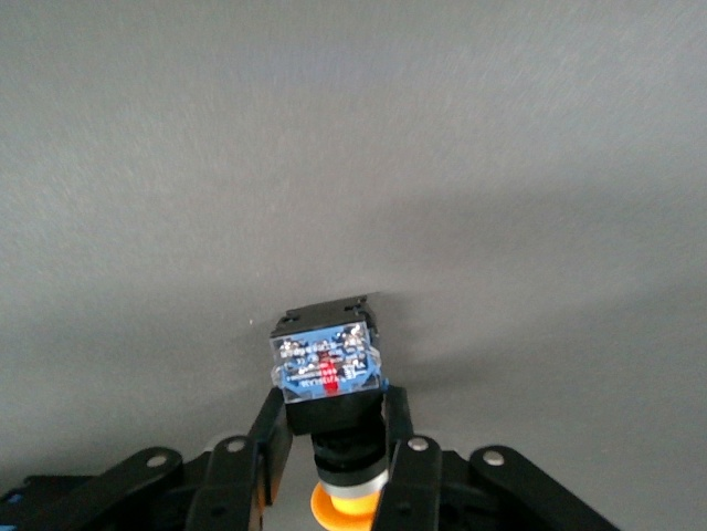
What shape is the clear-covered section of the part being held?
It is boxy, roughly like a small rectangular block.

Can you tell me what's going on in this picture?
Black gripper fingers are holding a small part that looks like a push button or switch, with a clear-covered blue and red section and a yellow-orange end. Behind it is a plain grey surface with soft shadows.

Distance of the yellow-capped button @ (329,382) from the lens in cm?
The yellow-capped button @ (329,382) sits about 14.6 centimeters away.

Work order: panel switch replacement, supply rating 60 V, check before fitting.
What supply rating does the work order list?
60 V

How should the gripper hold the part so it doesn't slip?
Firmly but gently, by its sides

